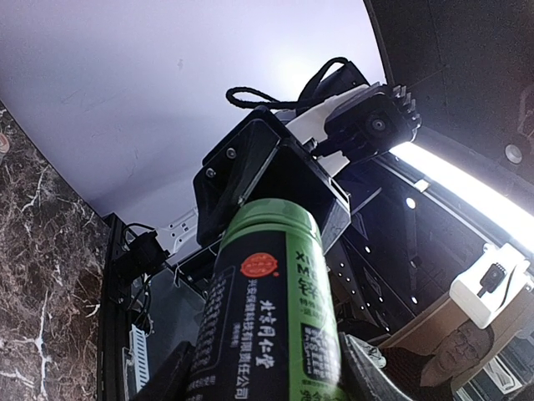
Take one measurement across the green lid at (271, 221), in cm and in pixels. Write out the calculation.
Actual span ≈ 3.7 cm
Edge pixels: (231, 222), (314, 220)
Apparent span = √((314 - 231)² + (222 - 220)²) = 83 px
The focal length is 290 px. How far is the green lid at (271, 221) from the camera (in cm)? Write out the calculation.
Depth = focal length · actual span / apparent span = 290 · 3.7 / 83 = 12.9 cm
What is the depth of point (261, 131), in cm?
16.6
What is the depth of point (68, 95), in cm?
55.3
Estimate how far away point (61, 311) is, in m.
0.364
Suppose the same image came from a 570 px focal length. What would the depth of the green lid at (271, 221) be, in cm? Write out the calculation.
Depth = focal length · actual span / apparent span = 570 · 3.7 / 83 = 25.4 cm
